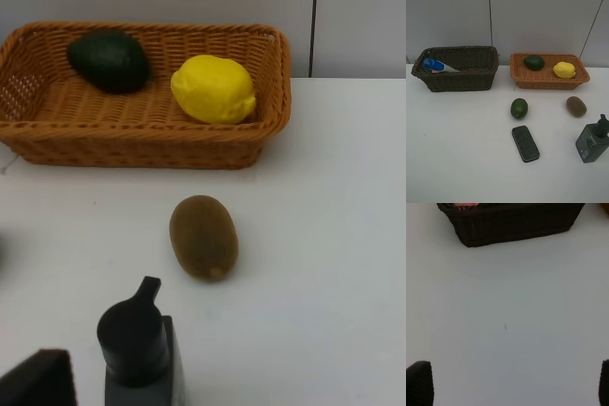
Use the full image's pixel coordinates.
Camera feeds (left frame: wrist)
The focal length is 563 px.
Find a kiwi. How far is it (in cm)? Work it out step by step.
Location: (203, 237)
Endpoints: (174, 248), (234, 229)
Apparent size = √((234 − 174)² + (248 − 229)²) = 63 px
Physical size ≈ 5.2 cm
Depth = focal length × physical size ÷ apparent size = 563 × 5.2 ÷ 63 = 46.5 cm
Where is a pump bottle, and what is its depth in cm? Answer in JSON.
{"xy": [141, 376], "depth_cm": 27.5}
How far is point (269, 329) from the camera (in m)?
0.433
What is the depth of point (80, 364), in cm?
41.5
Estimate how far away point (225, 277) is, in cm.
46.9
